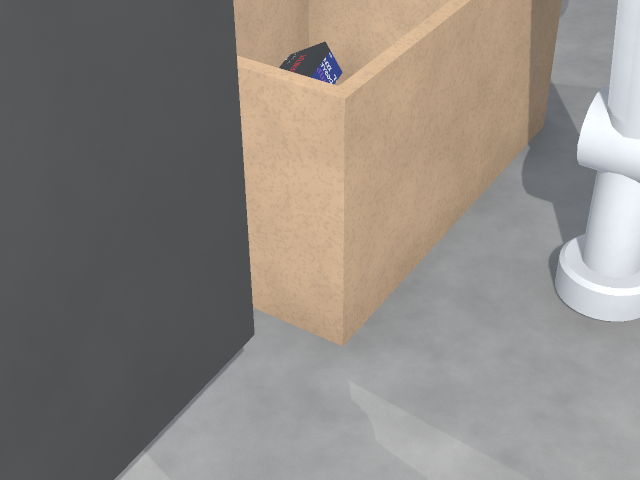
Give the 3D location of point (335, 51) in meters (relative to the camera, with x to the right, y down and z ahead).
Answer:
(0.018, -0.215, 1.136)

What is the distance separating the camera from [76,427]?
0.46m

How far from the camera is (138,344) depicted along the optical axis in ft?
1.58

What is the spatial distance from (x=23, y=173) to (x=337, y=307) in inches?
16.28

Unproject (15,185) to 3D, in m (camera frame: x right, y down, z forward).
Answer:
(-0.114, -0.020, 0.375)

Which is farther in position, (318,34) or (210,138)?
(318,34)

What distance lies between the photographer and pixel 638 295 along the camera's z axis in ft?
2.57

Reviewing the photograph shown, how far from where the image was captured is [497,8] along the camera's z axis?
0.83 meters

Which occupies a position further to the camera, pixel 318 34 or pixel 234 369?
pixel 318 34

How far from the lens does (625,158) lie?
2.369 ft

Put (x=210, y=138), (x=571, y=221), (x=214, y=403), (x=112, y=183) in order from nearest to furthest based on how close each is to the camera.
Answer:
(x=112, y=183) → (x=210, y=138) → (x=214, y=403) → (x=571, y=221)

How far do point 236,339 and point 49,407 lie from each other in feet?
0.49

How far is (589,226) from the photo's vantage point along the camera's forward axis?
790 millimetres

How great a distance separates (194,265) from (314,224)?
23.5cm

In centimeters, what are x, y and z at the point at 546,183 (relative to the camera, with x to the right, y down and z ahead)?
(21.9, -5.5, 96.4)

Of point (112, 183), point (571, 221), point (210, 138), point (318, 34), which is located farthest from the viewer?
point (318, 34)

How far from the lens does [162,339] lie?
0.50 metres

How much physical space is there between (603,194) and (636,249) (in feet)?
0.18

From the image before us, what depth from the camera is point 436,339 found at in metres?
0.79

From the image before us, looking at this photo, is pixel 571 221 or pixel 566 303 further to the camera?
pixel 571 221

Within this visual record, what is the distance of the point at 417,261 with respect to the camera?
863 mm

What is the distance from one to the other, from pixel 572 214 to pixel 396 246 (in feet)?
0.68

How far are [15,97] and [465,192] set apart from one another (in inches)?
23.65
